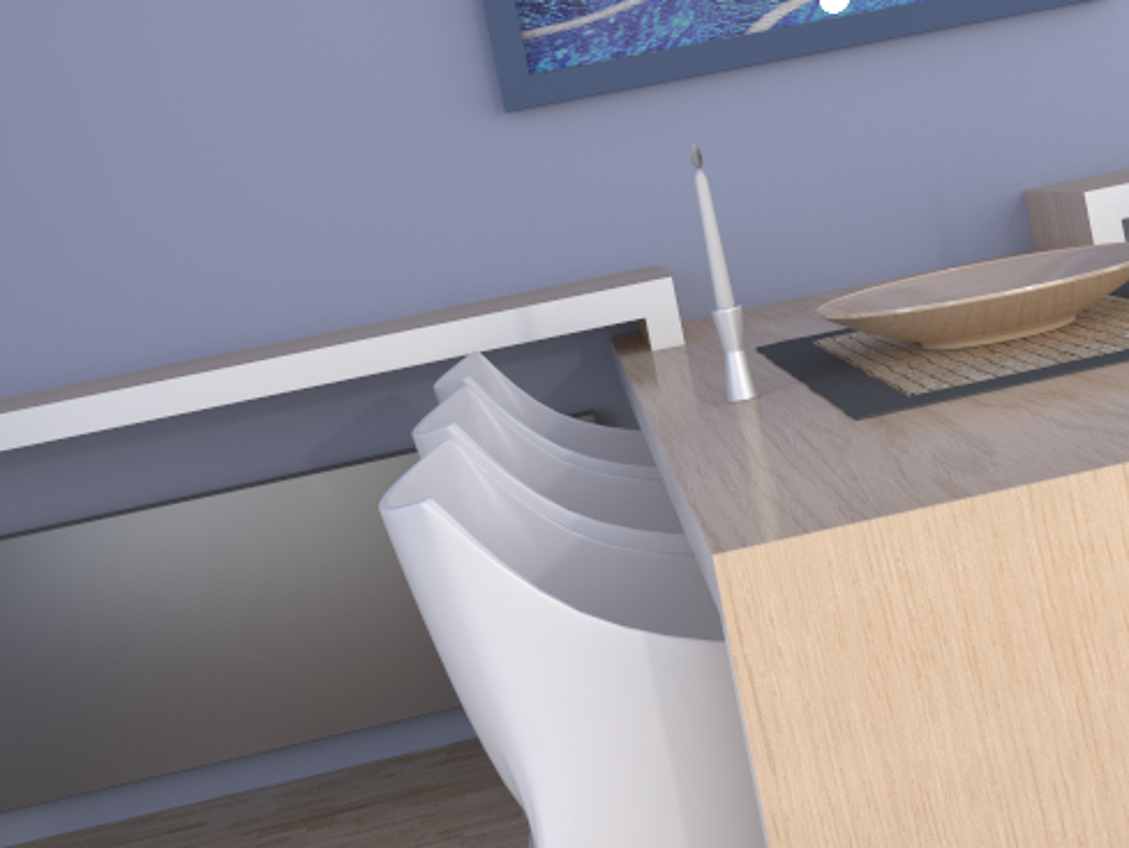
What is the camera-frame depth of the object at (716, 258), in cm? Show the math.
Edges: (697, 146), (737, 401)
Real span parallel to the image plane ≈ 34.4 cm
Span in pixels = √((737 − 697)² + (401 − 146)²) = 258 px
Focal length ≈ 2050 px
Depth = focal length × real span ÷ span in pixels = 2050 × 34.4 ÷ 258 = 273.3 cm
